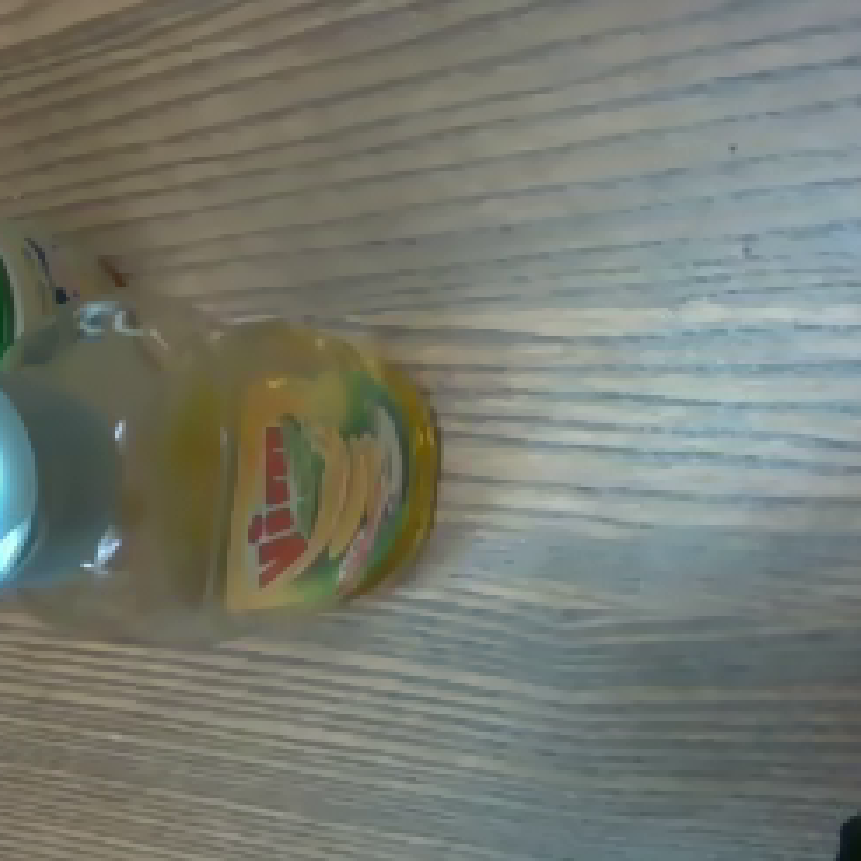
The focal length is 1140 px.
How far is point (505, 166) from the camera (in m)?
0.28
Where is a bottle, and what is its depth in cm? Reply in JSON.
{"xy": [169, 481], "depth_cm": 17.0}
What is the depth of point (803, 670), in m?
0.25
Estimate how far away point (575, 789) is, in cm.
26.8
